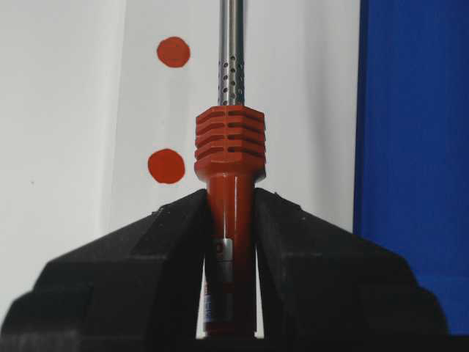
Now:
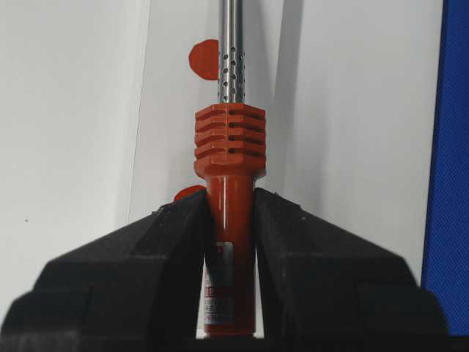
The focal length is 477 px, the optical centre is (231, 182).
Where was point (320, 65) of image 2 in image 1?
[265, 58]
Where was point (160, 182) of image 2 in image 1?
[138, 149]
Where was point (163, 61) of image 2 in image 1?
[138, 56]
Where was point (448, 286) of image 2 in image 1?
[380, 235]
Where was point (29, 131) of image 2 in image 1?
[34, 115]
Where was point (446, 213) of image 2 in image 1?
[375, 175]
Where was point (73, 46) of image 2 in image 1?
[67, 48]
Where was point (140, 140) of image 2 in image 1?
[121, 117]
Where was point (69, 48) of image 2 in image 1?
[65, 50]
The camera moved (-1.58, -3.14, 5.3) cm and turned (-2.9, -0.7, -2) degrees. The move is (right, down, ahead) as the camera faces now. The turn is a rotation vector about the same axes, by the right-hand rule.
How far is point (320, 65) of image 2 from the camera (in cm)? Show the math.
Same point in image 1: (265, 58)
Lens distortion: small
With the camera's turn undone = (265, 58) rotated by (2.9, 0.7, 2) degrees = (276, 33)
Shift in x = 276 - 320 = -44 px
Pixels from centre = 276 - 231 = 45 px
Depth = (focal length × move right - pixels from centre × move ahead) / shift = (477 × (-1.58) - 45 × 5.3) / (-44) = (-753.66 - 238.5) / (-44) = -992.16 / (-44) = 22.5 cm
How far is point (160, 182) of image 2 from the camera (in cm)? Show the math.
Same point in image 1: (138, 149)
Lens distortion: small
With the camera's turn undone = (138, 149) rotated by (2.9, 0.7, 2) degrees = (145, 122)
Shift in y = 122 - 182 = -60 px
Pixels from centre = 122 - 182 = -60 px
Depth = (focal length × move down - pixels from centre × move ahead) / shift = (477 × (-3.14) - (-60) × 5.3) / (-60) = (-1497.78 - (-318)) / (-60) = -1179.78 / (-60) = 19.7 cm
